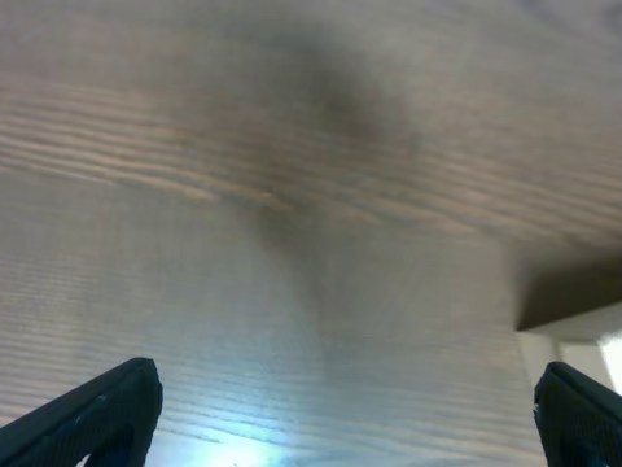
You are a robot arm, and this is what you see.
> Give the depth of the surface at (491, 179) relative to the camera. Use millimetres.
364
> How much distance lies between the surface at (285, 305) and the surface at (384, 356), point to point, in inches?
3.5
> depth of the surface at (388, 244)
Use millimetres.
348
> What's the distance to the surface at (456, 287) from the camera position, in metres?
0.344
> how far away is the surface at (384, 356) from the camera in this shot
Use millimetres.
330
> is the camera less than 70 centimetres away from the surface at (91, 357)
Yes.
